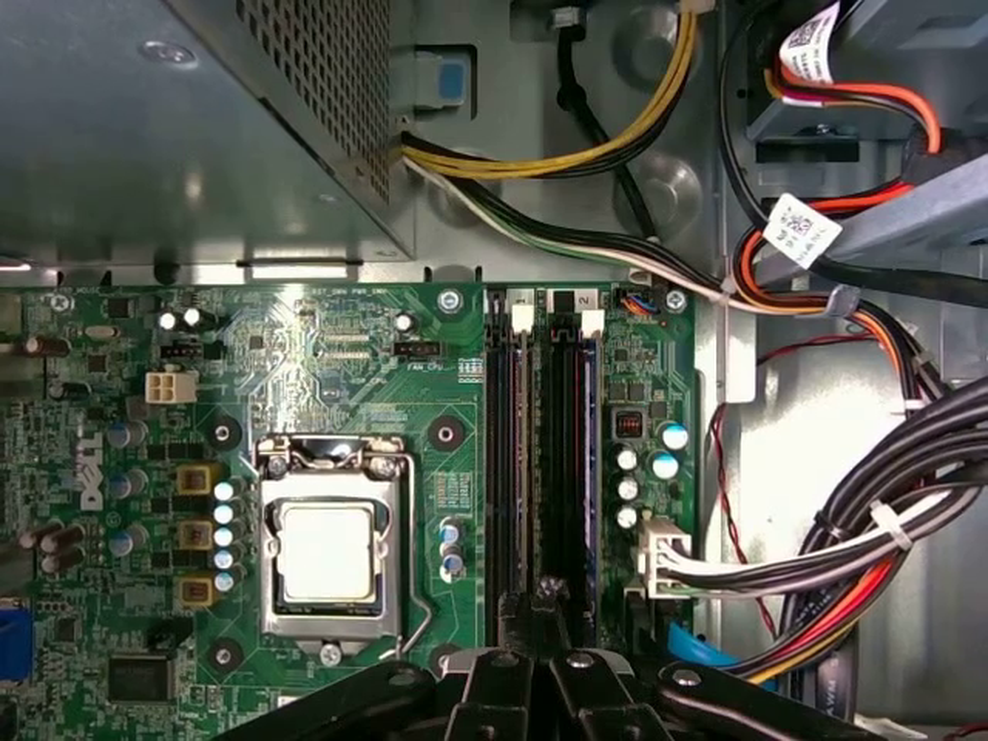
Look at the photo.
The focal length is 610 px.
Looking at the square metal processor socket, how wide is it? roughly 3.0 cm
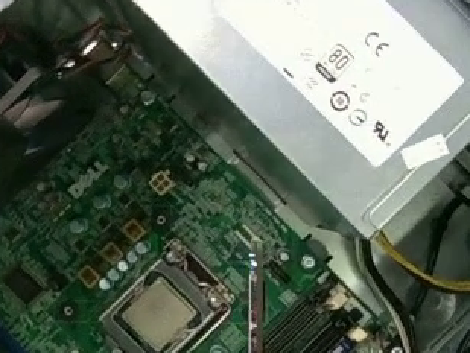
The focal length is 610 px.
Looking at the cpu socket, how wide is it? roughly 4.7 cm
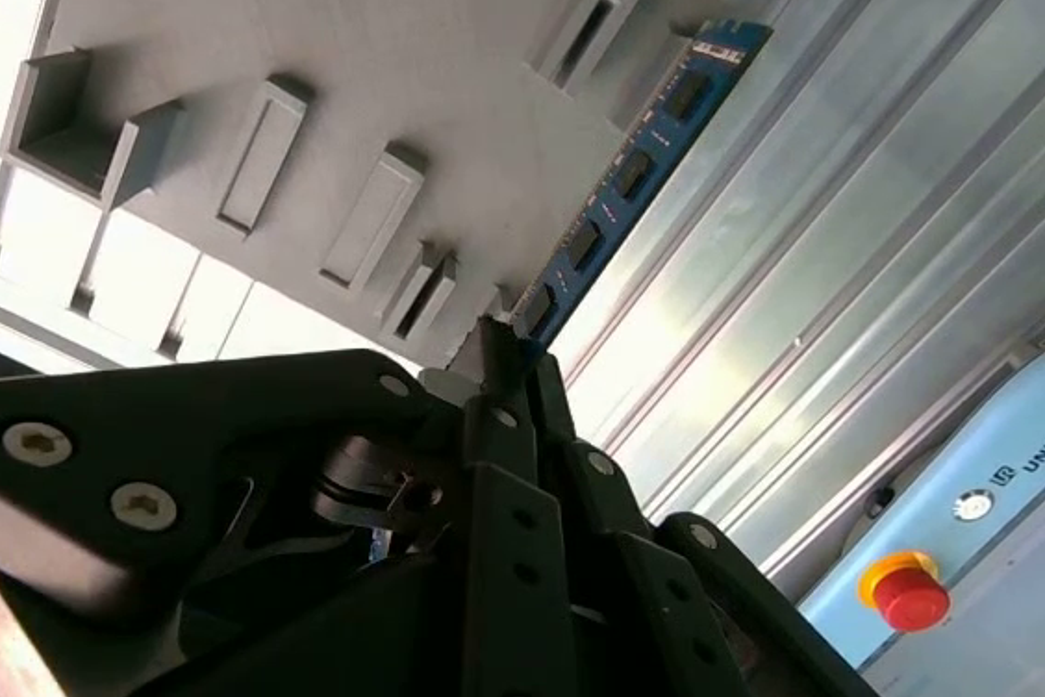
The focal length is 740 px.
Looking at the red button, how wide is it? roughly 3.0 cm
